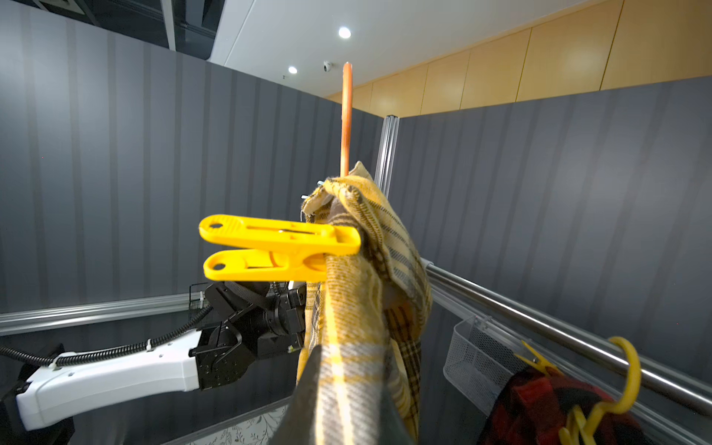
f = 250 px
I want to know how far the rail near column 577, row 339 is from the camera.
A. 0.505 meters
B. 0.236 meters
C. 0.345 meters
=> B. 0.236 meters
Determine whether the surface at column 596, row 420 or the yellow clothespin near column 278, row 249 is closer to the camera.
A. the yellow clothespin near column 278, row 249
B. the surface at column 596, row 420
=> A. the yellow clothespin near column 278, row 249
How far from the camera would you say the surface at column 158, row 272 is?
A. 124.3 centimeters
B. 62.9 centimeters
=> B. 62.9 centimeters
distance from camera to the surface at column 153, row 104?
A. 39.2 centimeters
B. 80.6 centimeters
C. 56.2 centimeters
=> C. 56.2 centimeters
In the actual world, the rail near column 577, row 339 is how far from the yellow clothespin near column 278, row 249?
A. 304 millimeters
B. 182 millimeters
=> A. 304 millimeters
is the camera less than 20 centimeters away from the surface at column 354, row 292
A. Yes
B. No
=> A. Yes
